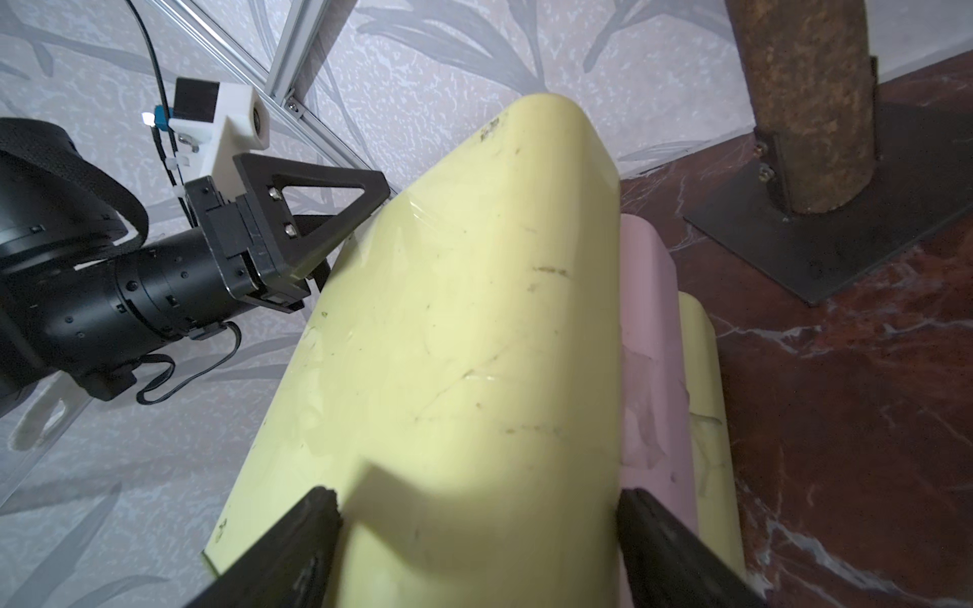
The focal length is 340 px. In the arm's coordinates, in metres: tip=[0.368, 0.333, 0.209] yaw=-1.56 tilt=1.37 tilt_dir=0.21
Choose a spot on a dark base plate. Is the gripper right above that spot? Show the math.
Dark base plate: at (812, 252)
Spot straight below the gripper: (477, 501)
Gap right in the picture ≈ 0.150 m
Gap up in the picture ≈ 0.174 m
Picture right, in the arm's axes = (cos(yaw), sin(yaw)) = (cos(-1.56), sin(-1.56)) = (0.011, -1.000)
Picture up, in the arm's axes = (-sin(yaw), cos(yaw)) = (1.000, 0.011)
Move = gap right × picture right + gap up × picture up = 0.150 × (0.011, -1.000) + 0.174 × (1.000, 0.011) = (0.176, -0.148) m
Goal = tip + move = (0.368, 0.333) + (0.176, -0.148) = (0.544, 0.185) m
Length of the move = √(0.176² + (-0.148)²) = 0.230 m
Lined up (within 0.02 m)? 0.230 ≥ 0.02, so no
